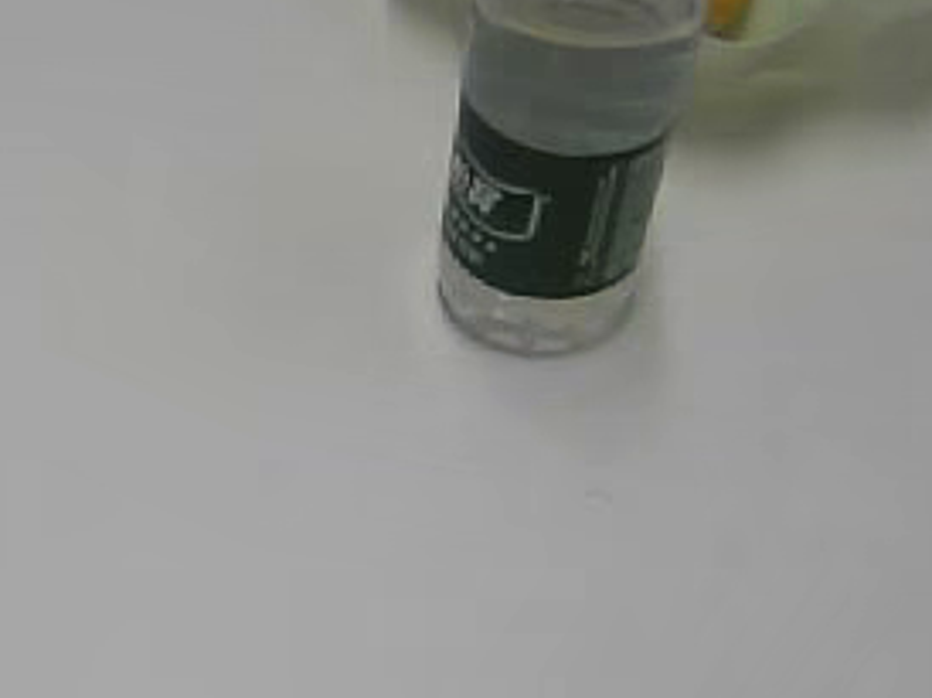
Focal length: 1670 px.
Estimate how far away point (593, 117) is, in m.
0.421
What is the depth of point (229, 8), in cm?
60.3
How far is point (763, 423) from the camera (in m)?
0.469
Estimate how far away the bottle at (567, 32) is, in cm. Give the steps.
True size ≈ 5.5 cm
Endpoints: (477, 15), (691, 56)
Size in pixels = √((691 − 477)² + (56 − 15)²) = 218 px
Depth = focal length × true size ÷ size in pixels = 1670 × 5.5 ÷ 218 = 42.1 cm
